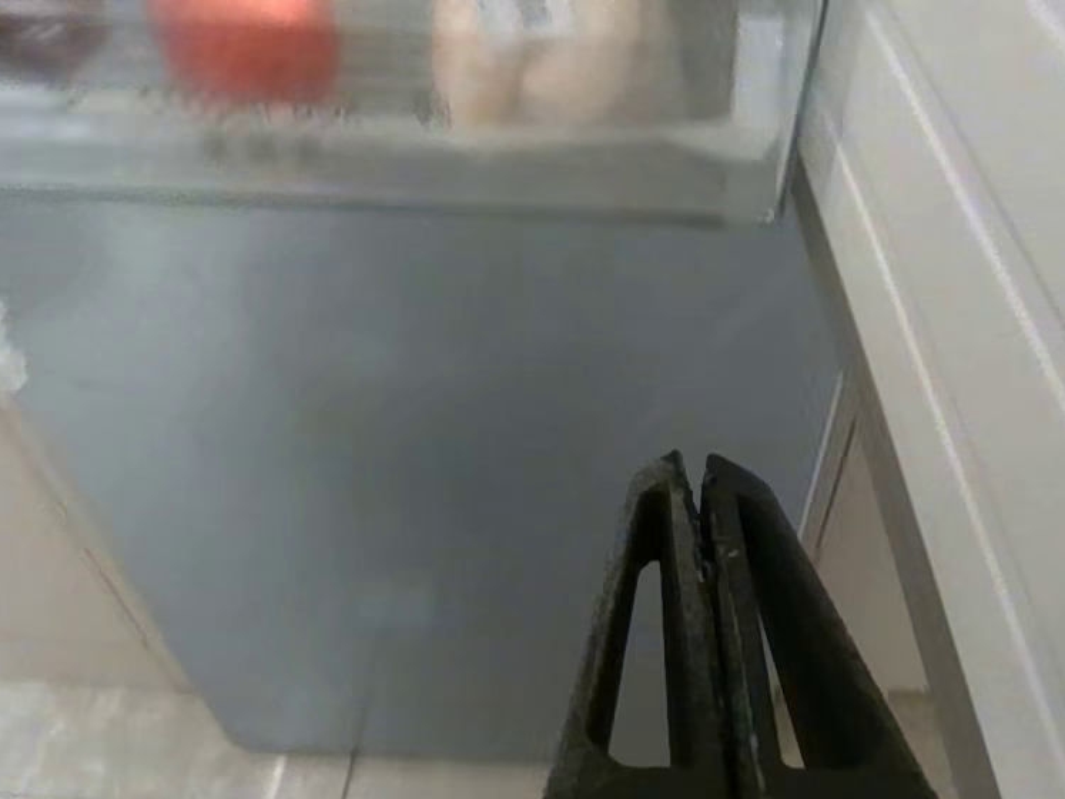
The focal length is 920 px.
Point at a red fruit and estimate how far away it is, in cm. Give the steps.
Pixel: (250, 47)
Endpoints: (166, 51), (338, 51)
Size in pixels = 338 - 166 = 172 px
Physical size ~ 7.2 cm
Depth = focal length * physical size / size in pixels = 920 * 7.2 / 172 = 38.5 cm
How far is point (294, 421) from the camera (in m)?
0.706
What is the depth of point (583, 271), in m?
0.602
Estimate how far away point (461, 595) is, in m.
0.869
